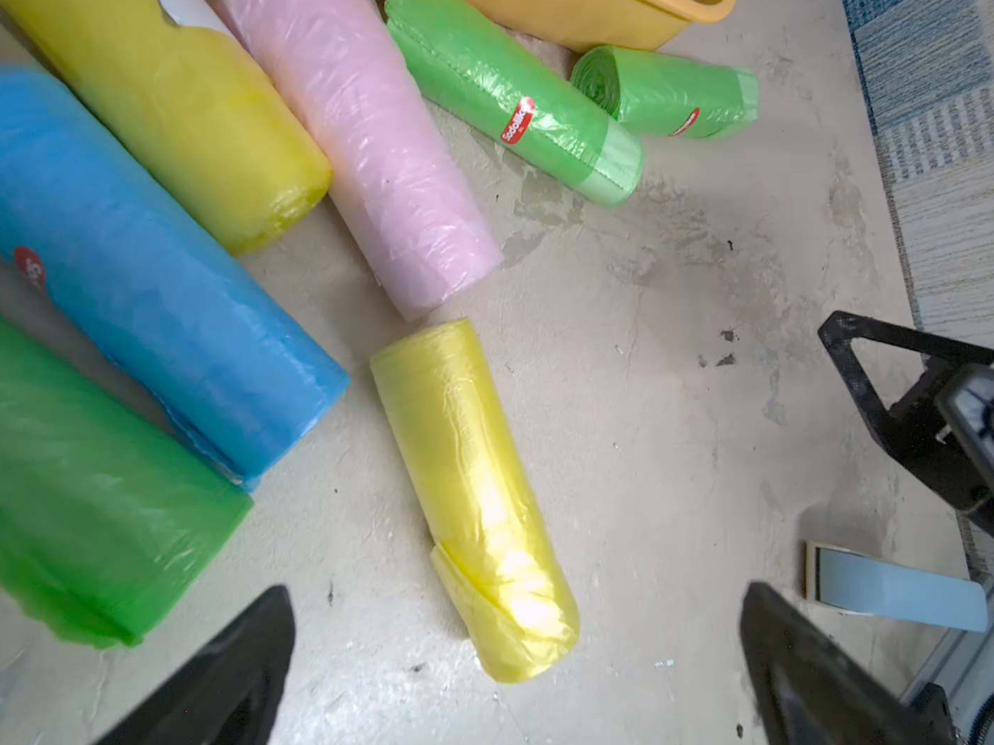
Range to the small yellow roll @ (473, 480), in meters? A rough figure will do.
Its depth is about 0.18 m.
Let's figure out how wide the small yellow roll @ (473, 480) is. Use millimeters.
Something like 41 mm.
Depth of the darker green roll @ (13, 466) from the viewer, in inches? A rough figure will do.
That's 4 in.
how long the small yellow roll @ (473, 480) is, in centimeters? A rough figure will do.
Around 13 cm long.
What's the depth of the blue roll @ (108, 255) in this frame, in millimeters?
That's 127 mm.
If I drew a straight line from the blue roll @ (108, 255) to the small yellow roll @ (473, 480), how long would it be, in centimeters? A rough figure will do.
I get 13 cm.
